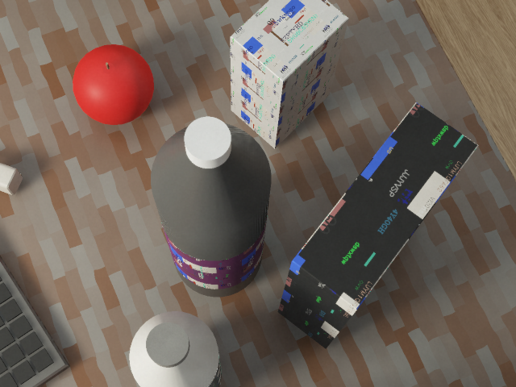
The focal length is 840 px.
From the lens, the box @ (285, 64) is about 28in away.
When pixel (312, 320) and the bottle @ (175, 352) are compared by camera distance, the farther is pixel (312, 320).
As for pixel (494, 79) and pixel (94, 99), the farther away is pixel (494, 79).
